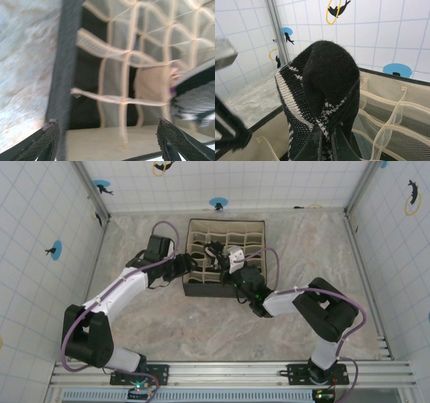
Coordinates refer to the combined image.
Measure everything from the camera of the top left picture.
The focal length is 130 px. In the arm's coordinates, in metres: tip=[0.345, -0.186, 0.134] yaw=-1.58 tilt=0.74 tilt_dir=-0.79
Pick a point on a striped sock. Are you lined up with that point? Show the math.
Striped sock: at (191, 103)
Spot straight below the gripper: (64, 104)
Error right in the image ≈ 0.080 m
Error up in the image ≈ 0.012 m
Image right, in the arm's axes = (cos(yaw), sin(yaw)) = (cos(-1.58), sin(-1.58)) = (-0.009, -1.000)
Image up, in the arm's axes = (-sin(yaw), cos(yaw)) = (1.000, -0.009)
Move = error right × image right + error up × image up = 0.080 × (-0.009, -1.000) + 0.012 × (1.000, -0.009) = (0.011, -0.080) m
Goal = tip + move = (0.345, -0.186) + (0.011, -0.080) = (0.356, -0.266) m
Distance to move = √(0.011² + (-0.080)²) = 0.081 m
Lined up (within 0.02 m)? 0.081 ≥ 0.02, so no
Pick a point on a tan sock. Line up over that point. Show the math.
Tan sock: at (151, 83)
Spot straight below the gripper: (64, 104)
Error right in the image ≈ 0.142 m
Error up in the image ≈ 0.031 m
Image right, in the arm's axes = (cos(yaw), sin(yaw)) = (cos(-1.58), sin(-1.58)) = (-0.009, -1.000)
Image up, in the arm's axes = (-sin(yaw), cos(yaw)) = (1.000, -0.009)
Move = error right × image right + error up × image up = 0.142 × (-0.009, -1.000) + 0.031 × (1.000, -0.009) = (0.030, -0.142) m
Goal = tip + move = (0.345, -0.186) + (0.030, -0.142) = (0.375, -0.328) m
Distance to move = √(0.030² + (-0.142)²) = 0.145 m
Lined up before the move (within 0.02 m)? 0.145 ≥ 0.02, so no
